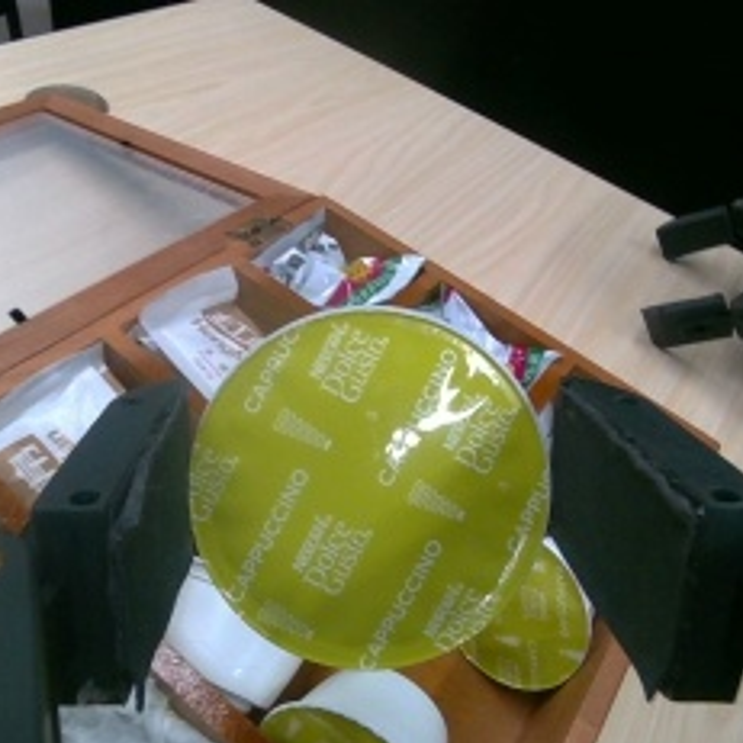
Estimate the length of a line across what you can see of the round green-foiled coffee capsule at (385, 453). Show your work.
Actual span ~ 5.0 cm
Edges: (271, 642), (458, 334)
Span in the image = sqrt((458 - 271)**2 + (642 - 334)**2) = 360 px
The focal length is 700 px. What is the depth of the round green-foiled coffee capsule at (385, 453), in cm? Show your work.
Distance = focal length * actual span / span in the image = 700 * 5.0 / 360 = 9.7 cm
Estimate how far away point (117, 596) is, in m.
0.070
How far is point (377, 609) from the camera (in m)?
0.095
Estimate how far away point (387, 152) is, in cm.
46.7
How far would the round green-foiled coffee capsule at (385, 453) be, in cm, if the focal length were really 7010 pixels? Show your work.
Distance = focal length * actual span / span in the image = 7010 * 5.0 / 360 = 97.4 cm
